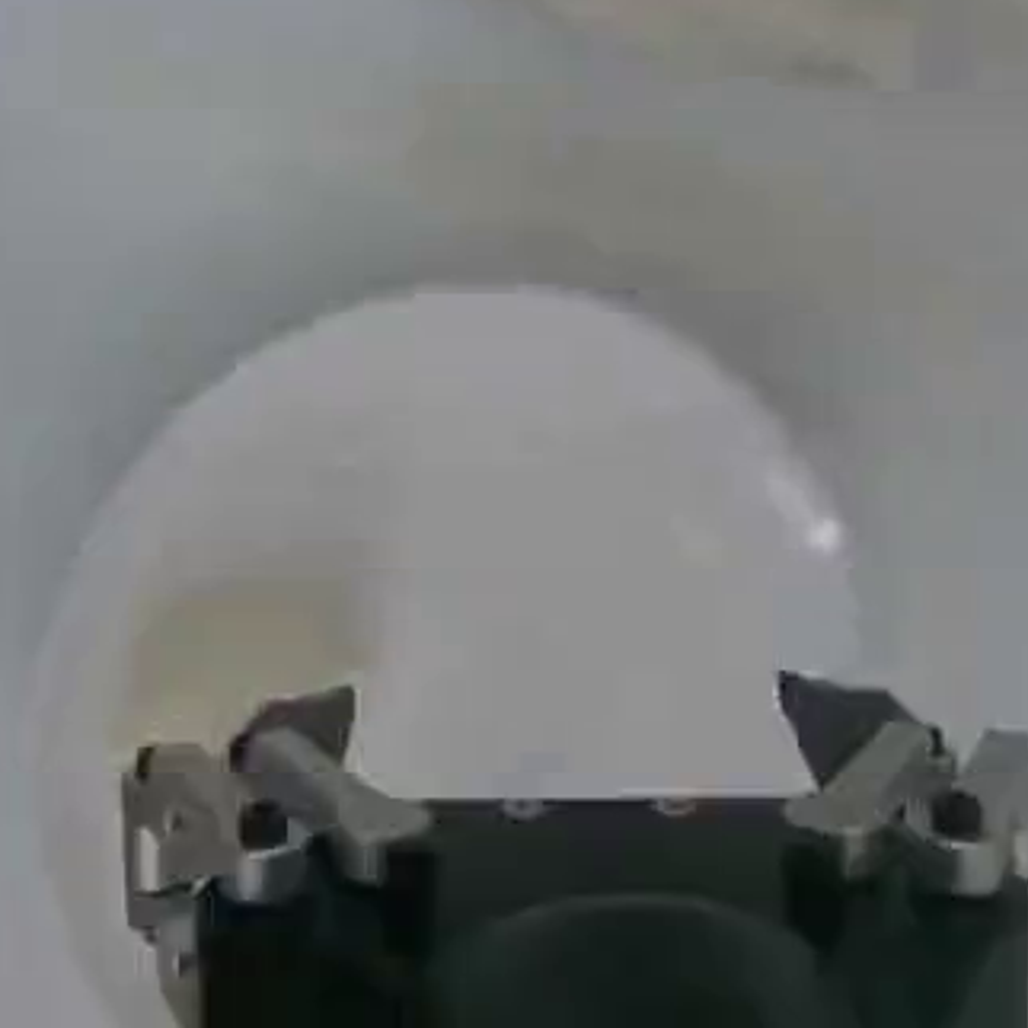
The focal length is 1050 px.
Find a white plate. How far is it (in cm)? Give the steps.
Location: (477, 512)
Edge pixels: (40, 746), (801, 465)
Span in the image = √((801 - 40)² + (746 - 465)²) = 811 px
Actual span ≈ 28.4 cm
Distance = focal length × actual span / span in the image = 1050 × 28.4 / 811 = 36.8 cm
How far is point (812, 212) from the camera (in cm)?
43.4
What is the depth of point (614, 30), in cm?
39.0
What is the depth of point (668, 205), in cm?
41.4
